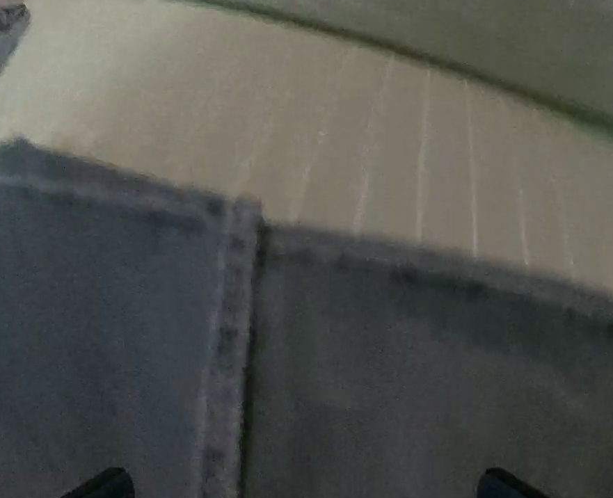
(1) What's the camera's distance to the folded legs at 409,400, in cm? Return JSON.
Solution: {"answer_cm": 23.5}
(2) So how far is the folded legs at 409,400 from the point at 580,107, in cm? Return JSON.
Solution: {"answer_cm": 46.8}
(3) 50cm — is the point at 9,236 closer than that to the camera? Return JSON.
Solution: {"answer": true}
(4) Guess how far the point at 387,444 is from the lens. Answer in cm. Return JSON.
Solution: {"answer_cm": 21.9}
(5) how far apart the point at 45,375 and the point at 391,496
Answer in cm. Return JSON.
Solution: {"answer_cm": 16.6}
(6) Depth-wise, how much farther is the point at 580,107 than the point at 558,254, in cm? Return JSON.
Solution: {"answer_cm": 19.1}
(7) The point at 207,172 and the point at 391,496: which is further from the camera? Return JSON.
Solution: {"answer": "point at 207,172"}
